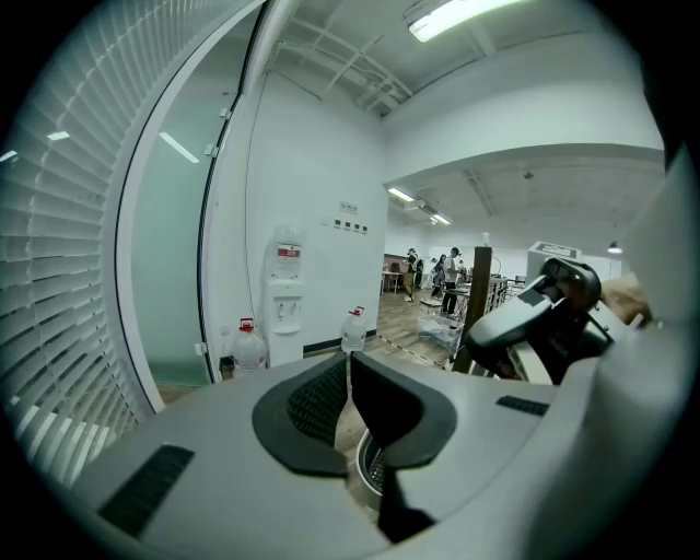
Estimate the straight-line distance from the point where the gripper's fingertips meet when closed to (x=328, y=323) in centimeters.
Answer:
172.8

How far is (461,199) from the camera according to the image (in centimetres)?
411.0

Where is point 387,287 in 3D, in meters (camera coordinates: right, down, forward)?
(1.108, 0.280, 4.849)

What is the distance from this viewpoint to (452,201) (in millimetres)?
4391

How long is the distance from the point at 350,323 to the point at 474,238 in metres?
5.444

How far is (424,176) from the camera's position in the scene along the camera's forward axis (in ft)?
5.379

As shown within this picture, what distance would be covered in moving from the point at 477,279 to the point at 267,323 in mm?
1723

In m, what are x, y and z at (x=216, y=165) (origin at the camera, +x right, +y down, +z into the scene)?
(-0.884, -0.738, 0.779)

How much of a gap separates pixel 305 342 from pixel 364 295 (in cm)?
88.5

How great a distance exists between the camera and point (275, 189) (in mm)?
1267

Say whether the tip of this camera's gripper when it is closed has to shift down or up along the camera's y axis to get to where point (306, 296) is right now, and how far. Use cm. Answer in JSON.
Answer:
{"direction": "down", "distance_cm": 13.5}

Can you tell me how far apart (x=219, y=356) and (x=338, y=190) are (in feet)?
6.456

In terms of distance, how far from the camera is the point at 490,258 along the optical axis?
3.553 ft

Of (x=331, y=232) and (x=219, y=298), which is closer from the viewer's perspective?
(x=219, y=298)

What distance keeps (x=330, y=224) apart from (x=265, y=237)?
0.658 meters

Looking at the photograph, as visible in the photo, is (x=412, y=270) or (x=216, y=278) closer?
(x=216, y=278)

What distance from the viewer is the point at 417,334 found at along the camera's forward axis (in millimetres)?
2326

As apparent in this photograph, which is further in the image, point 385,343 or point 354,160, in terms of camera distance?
point 385,343

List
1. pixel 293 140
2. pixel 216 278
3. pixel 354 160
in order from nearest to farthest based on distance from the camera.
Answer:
pixel 216 278, pixel 293 140, pixel 354 160

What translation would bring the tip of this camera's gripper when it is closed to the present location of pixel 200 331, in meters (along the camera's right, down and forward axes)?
(-1.016, 0.312, 0.745)

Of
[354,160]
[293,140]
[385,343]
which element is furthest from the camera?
[385,343]

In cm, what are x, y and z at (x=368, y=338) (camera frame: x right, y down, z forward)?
(23.1, 80.6, 210.2)

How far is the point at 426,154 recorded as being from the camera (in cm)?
148.5

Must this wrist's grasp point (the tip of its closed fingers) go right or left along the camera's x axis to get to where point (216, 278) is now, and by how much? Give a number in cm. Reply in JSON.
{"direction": "left", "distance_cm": 106.7}

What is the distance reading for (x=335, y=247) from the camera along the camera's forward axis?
1693 millimetres

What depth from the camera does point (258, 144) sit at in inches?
43.27

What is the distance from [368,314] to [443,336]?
1.077m
